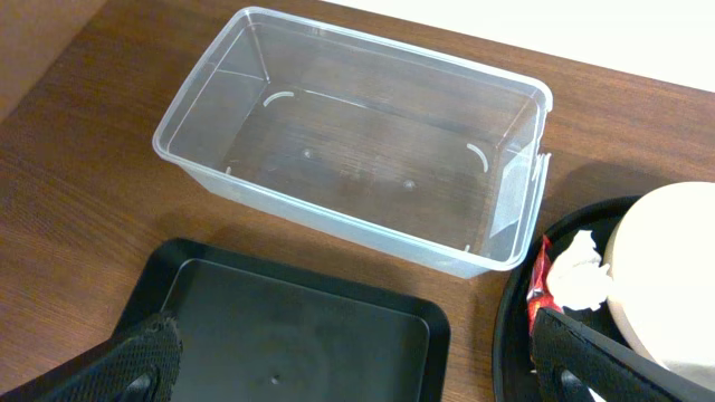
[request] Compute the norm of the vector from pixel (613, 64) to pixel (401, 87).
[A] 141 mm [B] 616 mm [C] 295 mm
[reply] C
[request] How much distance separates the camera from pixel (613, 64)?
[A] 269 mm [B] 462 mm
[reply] B
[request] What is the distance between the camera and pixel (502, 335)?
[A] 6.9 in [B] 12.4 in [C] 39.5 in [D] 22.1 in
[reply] B
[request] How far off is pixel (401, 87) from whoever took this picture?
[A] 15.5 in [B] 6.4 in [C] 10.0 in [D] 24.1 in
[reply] A
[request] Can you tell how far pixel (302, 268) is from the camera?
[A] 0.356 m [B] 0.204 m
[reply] A
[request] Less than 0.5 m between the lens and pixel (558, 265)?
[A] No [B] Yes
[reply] B
